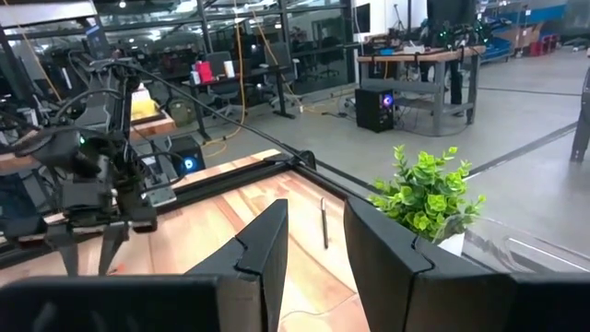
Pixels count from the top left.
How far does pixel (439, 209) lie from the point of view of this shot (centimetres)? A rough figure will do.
around 31 cm
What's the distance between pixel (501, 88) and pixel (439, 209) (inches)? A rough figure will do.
around 201 in
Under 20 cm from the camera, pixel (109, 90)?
no
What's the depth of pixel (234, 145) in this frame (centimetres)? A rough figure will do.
around 360 cm
